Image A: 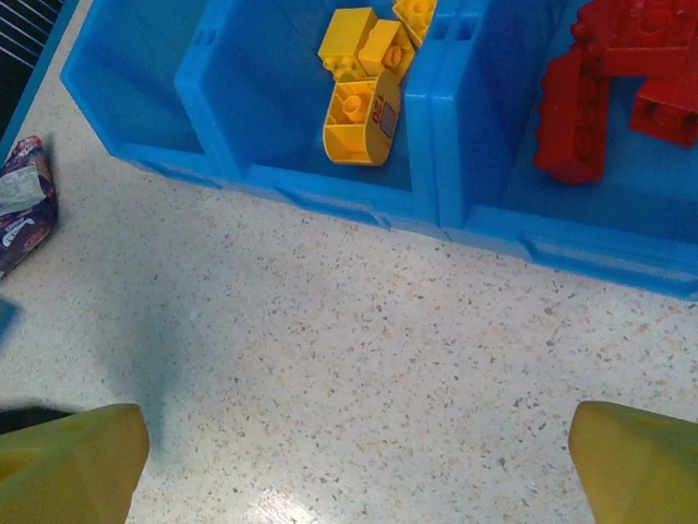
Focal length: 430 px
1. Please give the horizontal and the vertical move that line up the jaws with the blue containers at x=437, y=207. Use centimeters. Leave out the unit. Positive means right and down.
+4.0, -0.6
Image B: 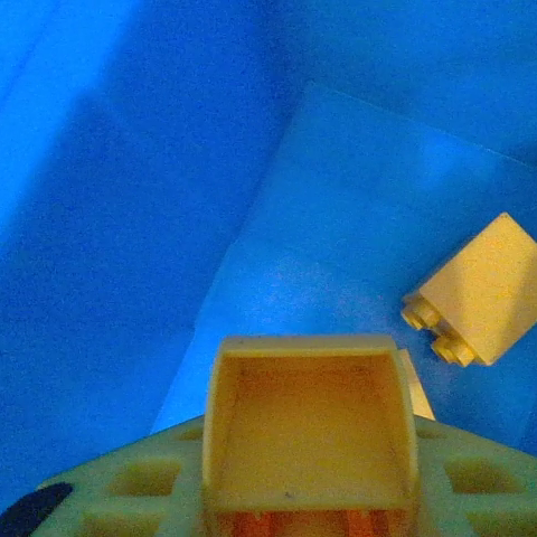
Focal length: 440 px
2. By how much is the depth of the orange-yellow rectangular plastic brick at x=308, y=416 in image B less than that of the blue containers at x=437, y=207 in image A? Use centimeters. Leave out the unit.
12.9
